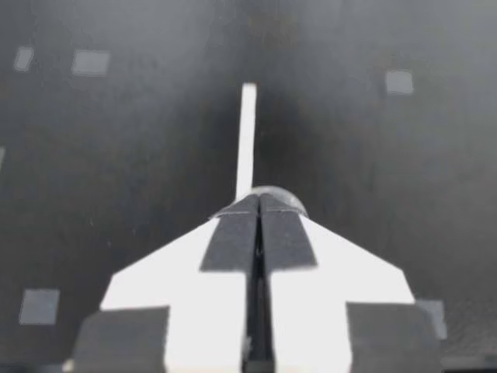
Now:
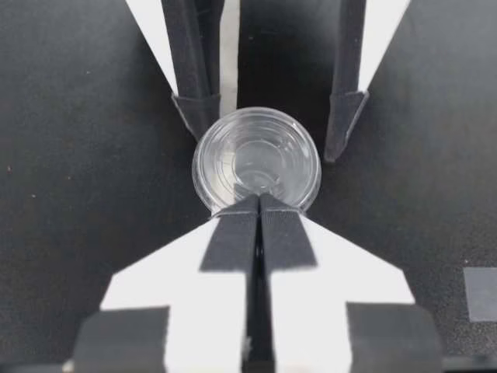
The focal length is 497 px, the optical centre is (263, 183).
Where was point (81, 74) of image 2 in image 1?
[143, 155]
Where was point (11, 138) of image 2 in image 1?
[94, 200]
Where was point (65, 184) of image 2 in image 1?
[132, 234]
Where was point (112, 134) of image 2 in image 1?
[164, 199]
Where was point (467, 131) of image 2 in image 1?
[415, 202]
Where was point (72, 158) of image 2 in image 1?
[137, 215]
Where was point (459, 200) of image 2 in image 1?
[408, 251]
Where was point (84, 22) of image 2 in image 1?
[145, 118]
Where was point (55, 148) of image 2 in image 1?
[125, 208]
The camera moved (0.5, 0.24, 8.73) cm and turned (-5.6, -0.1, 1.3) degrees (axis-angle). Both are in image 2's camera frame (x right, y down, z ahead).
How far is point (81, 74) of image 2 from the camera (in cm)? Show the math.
Match in image 1: (143, 155)
Lens distortion: small
Corrected for the turn = (143, 155) rotated by (5.6, 0.1, -1.3) degrees = (142, 109)
Shift in x = 142 − 81 = 61 px
Pixels from centre = 142 − 263 = -121 px
Depth = (focal length × move right − pixels from centre × move ahead) ÷ shift = (497 × 0.5 − (-121) × 8.73) ÷ 61 = (248.5 − (-1056.33)) ÷ 61 = 1304.83 ÷ 61 = 21.4 cm
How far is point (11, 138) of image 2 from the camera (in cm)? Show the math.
Match in image 1: (94, 200)
Lens distortion: small
Corrected for the turn = (94, 200) rotated by (5.6, 0.1, -1.3) degrees = (95, 155)
Shift in x = 95 − 11 = 84 px
Pixels from centre = 95 − 263 = -168 px
Depth = (focal length × move right − pixels from centre × move ahead) ÷ shift = (497 × 0.5 − (-168) × 8.73) ÷ 84 = (248.5 − (-1466.64)) ÷ 84 = 1715.14 ÷ 84 = 20.4 cm
